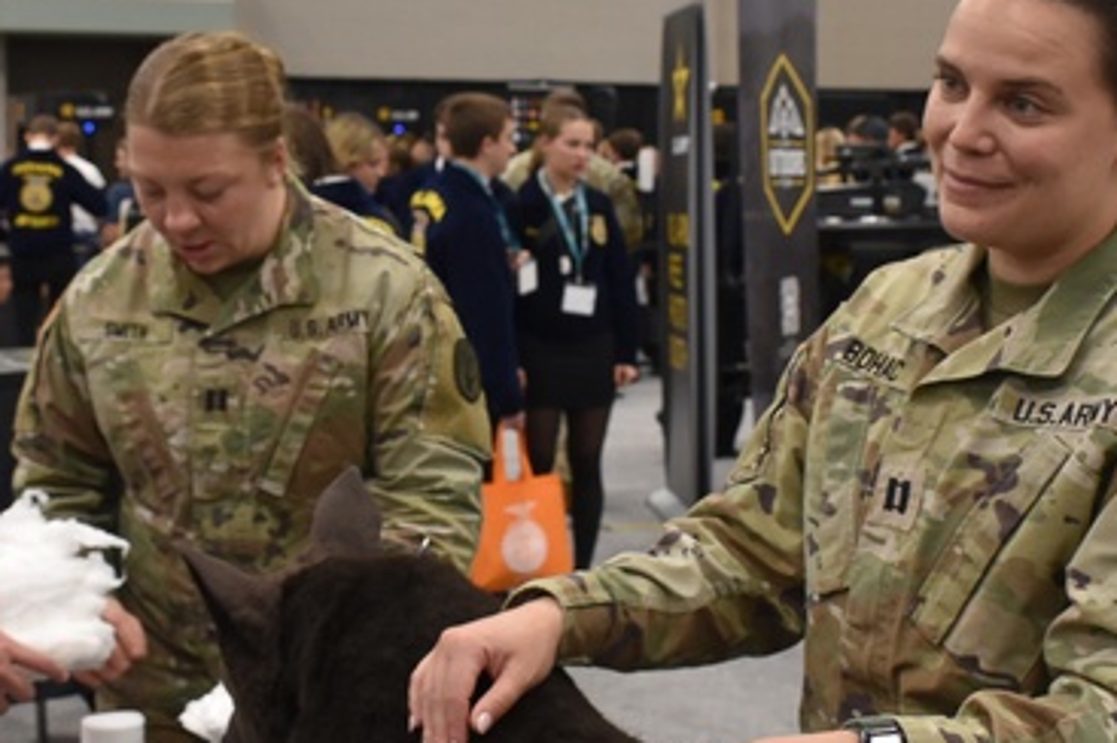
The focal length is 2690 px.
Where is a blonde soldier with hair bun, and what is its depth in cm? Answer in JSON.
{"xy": [241, 363], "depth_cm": 268.1}
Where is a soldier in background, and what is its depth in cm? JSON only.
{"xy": [975, 522], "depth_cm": 184.0}
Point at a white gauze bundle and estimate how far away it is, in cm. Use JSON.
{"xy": [38, 583], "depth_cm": 198.3}
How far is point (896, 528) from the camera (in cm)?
188.7
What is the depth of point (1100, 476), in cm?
180.5
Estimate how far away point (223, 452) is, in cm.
267.3
